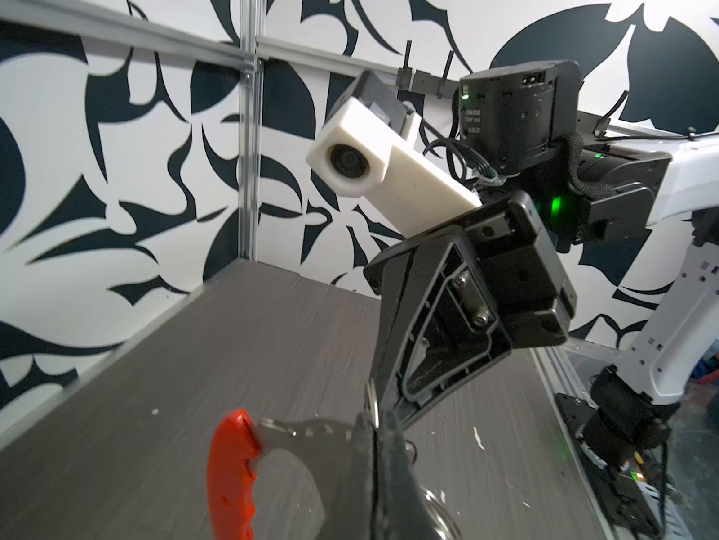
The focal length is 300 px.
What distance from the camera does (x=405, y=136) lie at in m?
0.14

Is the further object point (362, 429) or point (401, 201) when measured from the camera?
point (401, 201)

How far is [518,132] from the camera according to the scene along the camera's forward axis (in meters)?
0.18

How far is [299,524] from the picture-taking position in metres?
0.34

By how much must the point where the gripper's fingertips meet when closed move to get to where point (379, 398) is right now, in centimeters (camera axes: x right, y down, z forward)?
(0.4, -0.2, 1.8)

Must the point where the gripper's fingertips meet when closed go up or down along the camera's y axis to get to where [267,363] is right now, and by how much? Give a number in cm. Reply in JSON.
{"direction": "down", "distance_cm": 9.7}

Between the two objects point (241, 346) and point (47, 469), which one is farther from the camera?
point (241, 346)

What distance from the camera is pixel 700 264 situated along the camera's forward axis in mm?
332

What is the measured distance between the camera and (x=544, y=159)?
0.623ft

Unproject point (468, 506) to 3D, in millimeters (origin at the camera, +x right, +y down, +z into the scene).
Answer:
(139, 278, 385)

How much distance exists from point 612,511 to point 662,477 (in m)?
0.09

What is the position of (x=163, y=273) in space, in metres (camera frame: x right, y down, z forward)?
(-0.359, 0.005, 0.573)

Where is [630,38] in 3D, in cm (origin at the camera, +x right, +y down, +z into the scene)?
(47.8, -38.2, 49.1)

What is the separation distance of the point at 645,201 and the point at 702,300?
0.820ft

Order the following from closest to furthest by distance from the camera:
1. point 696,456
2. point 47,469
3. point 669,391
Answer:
point 47,469
point 669,391
point 696,456

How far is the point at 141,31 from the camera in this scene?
1.250 feet

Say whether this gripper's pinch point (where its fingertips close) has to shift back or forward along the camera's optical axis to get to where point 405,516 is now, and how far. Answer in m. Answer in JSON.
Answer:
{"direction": "back", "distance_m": 0.035}

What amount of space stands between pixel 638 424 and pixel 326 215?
2.174 feet

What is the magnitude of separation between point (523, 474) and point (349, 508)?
49.7cm

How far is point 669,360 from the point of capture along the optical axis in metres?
0.36

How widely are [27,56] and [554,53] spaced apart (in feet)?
2.45

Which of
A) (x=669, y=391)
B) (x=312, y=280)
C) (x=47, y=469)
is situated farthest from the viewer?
(x=312, y=280)

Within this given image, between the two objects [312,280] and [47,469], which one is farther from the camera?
[312,280]

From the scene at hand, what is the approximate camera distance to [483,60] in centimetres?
54.8

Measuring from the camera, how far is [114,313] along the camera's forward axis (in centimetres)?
49.4

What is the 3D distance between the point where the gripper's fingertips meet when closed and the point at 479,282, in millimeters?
83

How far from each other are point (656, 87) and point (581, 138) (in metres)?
0.55
